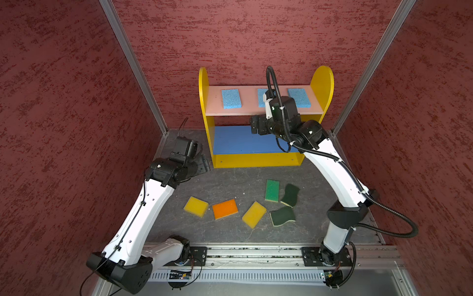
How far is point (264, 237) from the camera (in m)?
0.813
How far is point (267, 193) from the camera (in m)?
0.933
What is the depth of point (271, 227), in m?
0.840
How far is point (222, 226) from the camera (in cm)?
84.4
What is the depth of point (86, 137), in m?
0.645
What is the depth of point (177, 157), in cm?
51.6
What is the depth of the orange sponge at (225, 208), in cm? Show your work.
Opposite edges: (213, 212), (237, 205)
True size: about 12.3 cm
Apparent size = sqrt((237 - 213)^2 + (212 - 205)^2) = 25 px
Focal length: about 180 px
Depth = focal length * true size / apparent size = 180 * 12.3 / 25 = 88.6 cm
